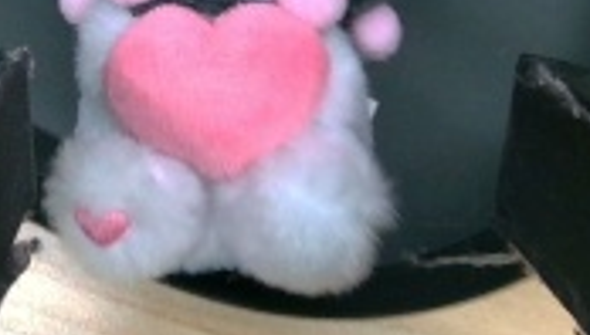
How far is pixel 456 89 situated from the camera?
0.16 m

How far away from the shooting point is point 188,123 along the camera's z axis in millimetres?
100

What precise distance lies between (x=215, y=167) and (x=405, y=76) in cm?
6.7

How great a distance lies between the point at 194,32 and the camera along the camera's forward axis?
0.10 metres

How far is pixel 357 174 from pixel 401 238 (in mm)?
58

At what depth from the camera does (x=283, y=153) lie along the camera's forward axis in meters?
0.10

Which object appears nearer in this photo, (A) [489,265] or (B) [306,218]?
(B) [306,218]

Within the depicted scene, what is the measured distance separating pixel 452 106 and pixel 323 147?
0.06 metres

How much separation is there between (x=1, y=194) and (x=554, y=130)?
6.6 cm

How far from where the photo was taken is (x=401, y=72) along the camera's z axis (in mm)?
157

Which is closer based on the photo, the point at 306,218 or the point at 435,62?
the point at 306,218

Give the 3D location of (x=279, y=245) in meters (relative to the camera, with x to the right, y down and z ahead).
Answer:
(-0.002, 0.010, 0.102)

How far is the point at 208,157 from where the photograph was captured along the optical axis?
0.334 ft

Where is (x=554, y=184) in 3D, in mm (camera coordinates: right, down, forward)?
(31, 2, 93)

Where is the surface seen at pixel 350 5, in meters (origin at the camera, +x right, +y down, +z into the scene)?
(0.009, -0.025, 0.115)

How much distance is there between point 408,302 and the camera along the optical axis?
135 mm

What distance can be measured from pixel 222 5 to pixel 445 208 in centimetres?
7.5

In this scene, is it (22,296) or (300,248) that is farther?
(22,296)

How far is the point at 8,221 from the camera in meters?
0.09

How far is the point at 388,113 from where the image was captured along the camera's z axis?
0.516ft

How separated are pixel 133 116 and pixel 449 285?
66 millimetres
